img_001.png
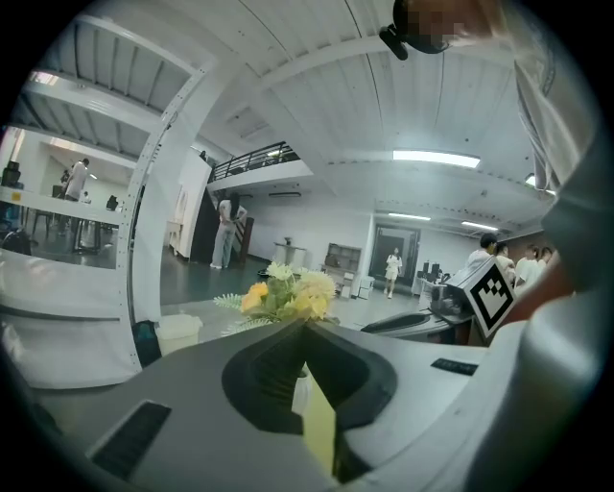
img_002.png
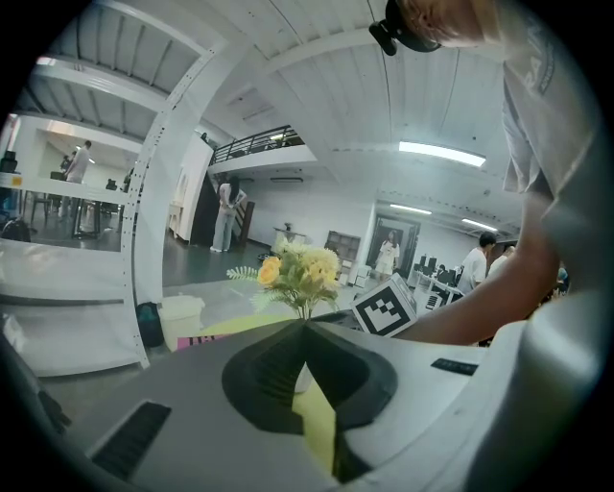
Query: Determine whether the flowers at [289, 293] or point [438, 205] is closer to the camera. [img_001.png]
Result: the flowers at [289, 293]
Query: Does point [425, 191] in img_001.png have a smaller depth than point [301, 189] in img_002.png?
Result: yes
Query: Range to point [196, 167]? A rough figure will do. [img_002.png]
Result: about 2.5 metres
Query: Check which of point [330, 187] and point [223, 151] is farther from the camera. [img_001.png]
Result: point [223, 151]
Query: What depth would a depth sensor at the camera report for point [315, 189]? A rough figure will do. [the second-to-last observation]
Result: about 4.2 metres
